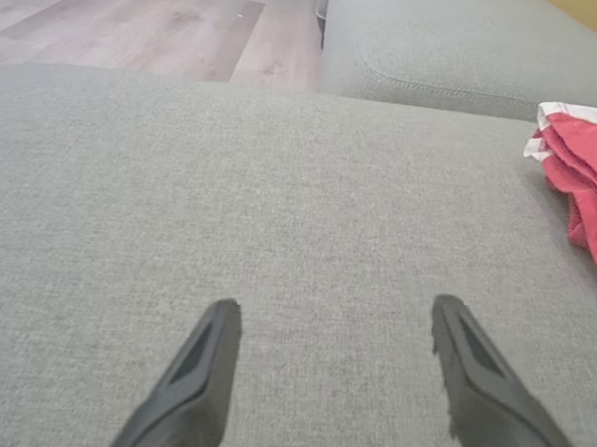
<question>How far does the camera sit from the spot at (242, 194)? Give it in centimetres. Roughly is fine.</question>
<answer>About 30 cm from the camera.</answer>
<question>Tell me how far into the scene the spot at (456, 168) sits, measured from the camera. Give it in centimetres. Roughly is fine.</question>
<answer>It's 35 cm away.</answer>
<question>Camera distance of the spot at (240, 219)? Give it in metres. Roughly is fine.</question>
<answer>0.28 m or so.</answer>
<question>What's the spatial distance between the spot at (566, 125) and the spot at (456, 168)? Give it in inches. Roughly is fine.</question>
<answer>roughly 3 in</answer>
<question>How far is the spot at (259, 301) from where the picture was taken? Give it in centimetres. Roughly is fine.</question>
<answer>Looks like 23 cm.</answer>
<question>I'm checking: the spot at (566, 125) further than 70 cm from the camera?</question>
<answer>No.</answer>
